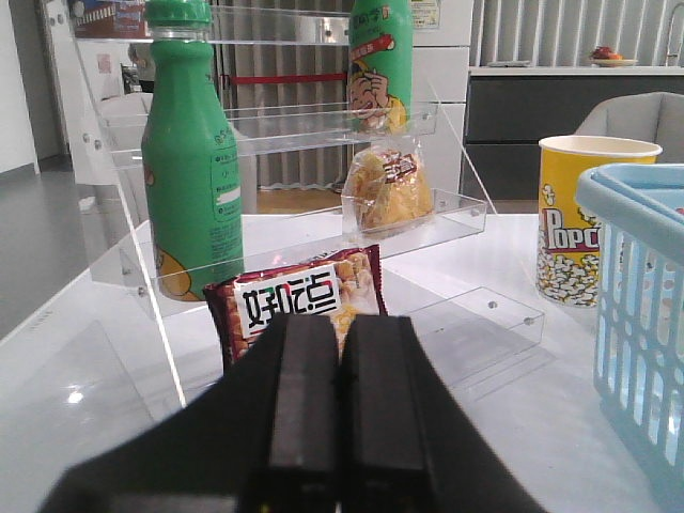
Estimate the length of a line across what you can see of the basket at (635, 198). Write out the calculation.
Physical span ≈ 21.1 cm
Opposite edges: (630, 164), (630, 448)
Span in pixels = 448 - 164 = 284 px
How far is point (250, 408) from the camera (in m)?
0.08
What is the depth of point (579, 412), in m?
0.42
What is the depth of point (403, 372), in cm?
9.3
